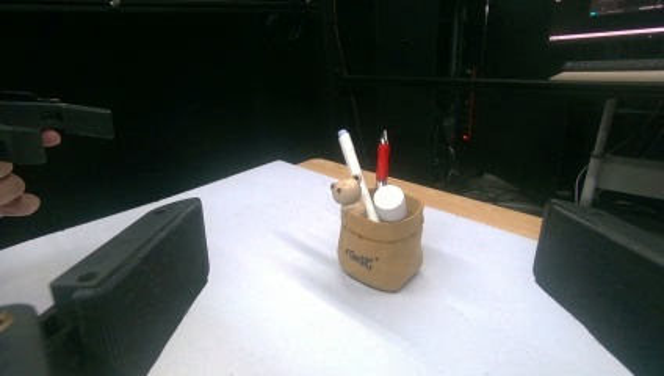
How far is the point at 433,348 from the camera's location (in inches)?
10.22

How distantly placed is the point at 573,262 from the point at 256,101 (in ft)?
4.657

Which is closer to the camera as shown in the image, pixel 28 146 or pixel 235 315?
pixel 28 146

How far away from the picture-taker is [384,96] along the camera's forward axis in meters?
1.521

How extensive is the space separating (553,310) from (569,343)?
35mm

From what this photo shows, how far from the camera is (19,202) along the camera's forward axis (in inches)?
12.20

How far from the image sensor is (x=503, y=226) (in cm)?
44.9

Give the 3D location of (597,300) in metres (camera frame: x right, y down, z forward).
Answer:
(0.050, 0.021, 0.063)

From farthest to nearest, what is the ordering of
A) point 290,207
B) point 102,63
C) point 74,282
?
point 102,63
point 290,207
point 74,282

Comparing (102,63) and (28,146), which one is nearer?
(28,146)

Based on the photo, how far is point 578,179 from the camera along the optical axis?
1.551 metres

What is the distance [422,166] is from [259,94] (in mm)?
830

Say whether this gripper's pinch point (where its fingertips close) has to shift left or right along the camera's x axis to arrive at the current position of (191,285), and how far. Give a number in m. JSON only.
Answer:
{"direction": "left", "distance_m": 0.042}

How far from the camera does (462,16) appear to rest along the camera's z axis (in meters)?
1.874

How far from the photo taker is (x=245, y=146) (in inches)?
55.24

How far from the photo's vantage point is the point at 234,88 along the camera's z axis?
131.6 centimetres

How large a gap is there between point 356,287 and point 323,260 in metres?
0.058

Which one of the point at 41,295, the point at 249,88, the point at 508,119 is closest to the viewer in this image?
the point at 41,295

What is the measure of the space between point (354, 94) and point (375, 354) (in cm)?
140.8

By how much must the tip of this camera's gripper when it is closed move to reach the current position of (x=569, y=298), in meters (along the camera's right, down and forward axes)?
(0.040, 0.016, -0.043)

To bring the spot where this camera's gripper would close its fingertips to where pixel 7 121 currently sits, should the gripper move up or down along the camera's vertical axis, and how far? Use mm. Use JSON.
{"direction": "up", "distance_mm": 60}

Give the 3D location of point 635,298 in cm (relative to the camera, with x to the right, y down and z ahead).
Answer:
(5.1, 1.9, 5.7)

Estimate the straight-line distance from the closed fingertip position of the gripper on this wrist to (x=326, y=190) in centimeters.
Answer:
45.0

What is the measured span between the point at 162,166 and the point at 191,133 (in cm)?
15.8

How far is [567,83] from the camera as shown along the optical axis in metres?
0.939

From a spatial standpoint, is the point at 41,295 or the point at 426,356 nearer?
the point at 426,356

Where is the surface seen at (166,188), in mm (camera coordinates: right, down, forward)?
(-603, 3, 1231)
